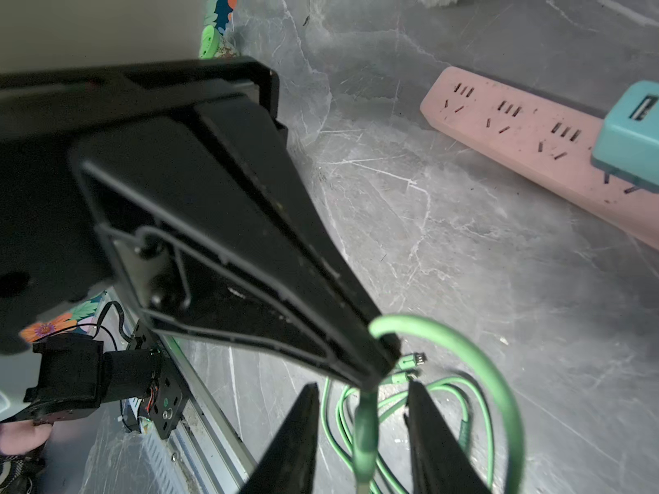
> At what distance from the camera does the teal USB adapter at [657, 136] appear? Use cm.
10.9 centimetres from the camera.
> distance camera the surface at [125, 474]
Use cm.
Looks like 47.4 centimetres.
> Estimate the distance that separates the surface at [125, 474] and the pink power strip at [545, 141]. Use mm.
Approximately 678 millimetres.
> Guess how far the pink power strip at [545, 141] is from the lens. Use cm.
I'd say 17.3 centimetres.
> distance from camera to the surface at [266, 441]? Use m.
The surface at [266, 441] sits about 0.314 metres away.
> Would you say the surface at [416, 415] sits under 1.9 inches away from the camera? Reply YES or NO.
NO
